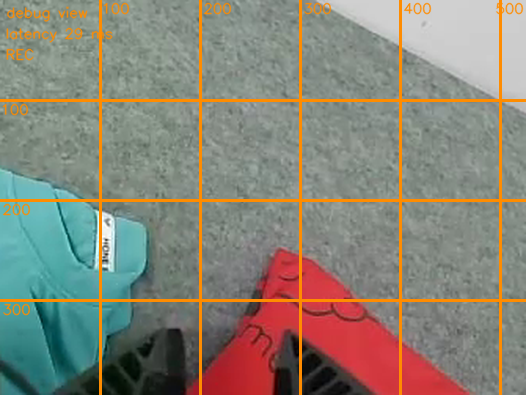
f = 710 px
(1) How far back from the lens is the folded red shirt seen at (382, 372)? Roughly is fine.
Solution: ~420 millimeters.
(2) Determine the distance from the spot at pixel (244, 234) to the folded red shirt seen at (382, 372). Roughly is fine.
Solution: ~119 millimeters.
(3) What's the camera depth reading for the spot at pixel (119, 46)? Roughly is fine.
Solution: ~458 millimeters.
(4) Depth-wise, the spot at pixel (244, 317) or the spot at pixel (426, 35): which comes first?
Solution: The spot at pixel (244, 317).
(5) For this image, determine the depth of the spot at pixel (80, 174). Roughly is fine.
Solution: ~403 millimeters.
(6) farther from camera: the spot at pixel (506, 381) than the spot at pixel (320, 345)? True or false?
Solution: True.
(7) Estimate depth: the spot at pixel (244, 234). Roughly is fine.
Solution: ~446 millimeters.
